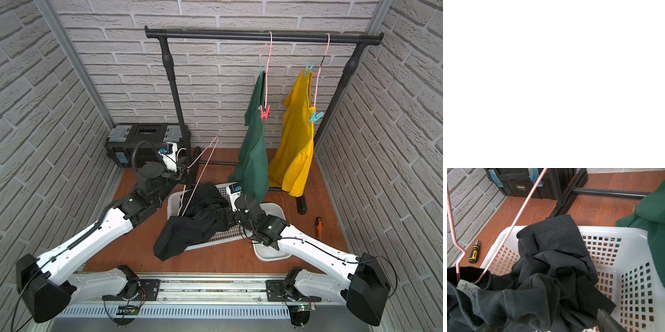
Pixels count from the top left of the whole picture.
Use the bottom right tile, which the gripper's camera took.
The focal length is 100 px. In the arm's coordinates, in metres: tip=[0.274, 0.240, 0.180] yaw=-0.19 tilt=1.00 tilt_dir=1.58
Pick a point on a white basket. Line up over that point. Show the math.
White basket: at (631, 234)
Spot straight below the gripper: (568, 318)
Error right in the picture: about 0.122 m
Error up in the picture: about 0.116 m
Picture right, in the arm's axes = (cos(yaw), sin(yaw)) = (cos(-0.19), sin(-0.19)) = (0.982, -0.189)
Picture up, in the arm's axes = (-sin(yaw), cos(yaw)) = (0.189, 0.982)
Move = error right * picture right + error up * picture up = 0.122 * (0.982, -0.189) + 0.116 * (0.189, 0.982) = (0.142, 0.091) m
New position = tip + move = (0.274, 0.240) + (0.142, 0.091) = (0.416, 0.331) m
Distance to move = sqrt(0.142^2 + 0.091^2) = 0.169 m
Lined up before moving (within 0.02 m)? 0.169 >= 0.02, so no
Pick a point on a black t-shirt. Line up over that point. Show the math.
Black t-shirt: at (552, 271)
Spot straight below the gripper: (568, 318)
Error right in the picture: about -0.025 m
Error up in the picture: about 0.079 m
Picture right, in the arm's axes = (cos(yaw), sin(yaw)) = (cos(-0.19), sin(-0.19)) = (0.982, -0.189)
Picture up, in the arm's axes = (-sin(yaw), cos(yaw)) = (0.189, 0.982)
Move = error right * picture right + error up * picture up = -0.025 * (0.982, -0.189) + 0.079 * (0.189, 0.982) = (-0.010, 0.082) m
New position = tip + move = (0.274, 0.240) + (-0.010, 0.082) = (0.264, 0.322) m
Distance to move = sqrt((-0.010)^2 + 0.082^2) = 0.083 m
Lined up before moving (within 0.02 m)? 0.083 >= 0.02, so no
